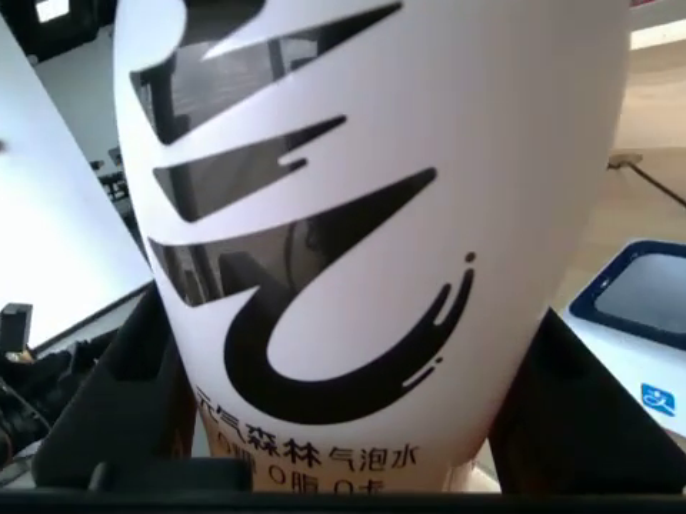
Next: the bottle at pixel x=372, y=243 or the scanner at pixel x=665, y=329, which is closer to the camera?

bottle

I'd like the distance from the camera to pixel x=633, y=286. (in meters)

0.34

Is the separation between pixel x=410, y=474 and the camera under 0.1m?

yep

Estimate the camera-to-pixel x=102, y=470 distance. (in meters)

0.06

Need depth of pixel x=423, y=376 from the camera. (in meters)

0.07

